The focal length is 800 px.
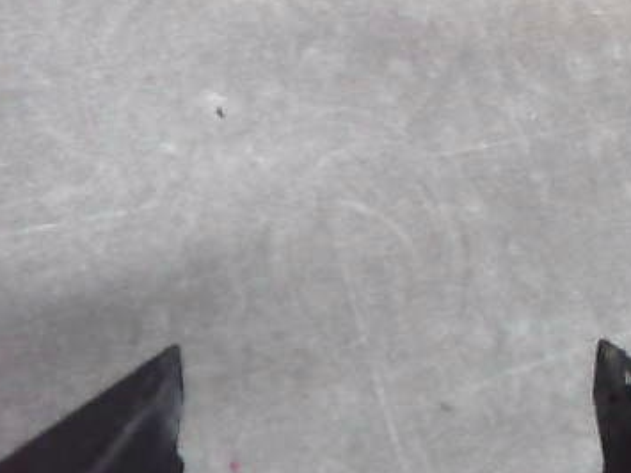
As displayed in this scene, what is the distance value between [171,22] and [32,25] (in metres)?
0.04

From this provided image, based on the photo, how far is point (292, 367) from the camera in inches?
10.04

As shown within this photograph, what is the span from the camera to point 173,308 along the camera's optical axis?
0.823 feet

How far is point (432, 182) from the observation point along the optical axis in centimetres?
28.8

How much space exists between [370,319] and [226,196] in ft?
0.20

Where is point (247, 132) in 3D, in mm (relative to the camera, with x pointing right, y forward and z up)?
(-23, 275, 35)

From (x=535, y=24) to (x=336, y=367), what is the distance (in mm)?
166

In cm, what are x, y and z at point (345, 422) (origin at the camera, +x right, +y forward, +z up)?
(1.0, 25.4, -5.7)

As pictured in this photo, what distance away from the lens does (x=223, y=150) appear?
270mm

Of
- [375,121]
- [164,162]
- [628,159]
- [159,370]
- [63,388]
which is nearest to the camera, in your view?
[159,370]

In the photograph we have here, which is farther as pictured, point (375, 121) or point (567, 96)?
point (567, 96)

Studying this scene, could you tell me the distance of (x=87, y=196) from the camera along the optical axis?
0.25 m

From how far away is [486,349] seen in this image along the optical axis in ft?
0.90

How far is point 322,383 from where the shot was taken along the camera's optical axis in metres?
0.26

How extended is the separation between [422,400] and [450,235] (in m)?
0.06

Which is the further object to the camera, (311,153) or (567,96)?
(567,96)

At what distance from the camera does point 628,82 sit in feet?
1.07

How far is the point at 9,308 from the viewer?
0.784ft

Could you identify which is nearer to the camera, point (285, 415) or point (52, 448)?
point (52, 448)

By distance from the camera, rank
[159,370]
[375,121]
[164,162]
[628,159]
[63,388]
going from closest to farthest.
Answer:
[159,370] < [63,388] < [164,162] < [375,121] < [628,159]

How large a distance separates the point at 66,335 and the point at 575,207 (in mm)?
183

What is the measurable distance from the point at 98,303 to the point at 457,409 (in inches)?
4.60

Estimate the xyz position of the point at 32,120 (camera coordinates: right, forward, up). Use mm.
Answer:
(-86, 257, 36)
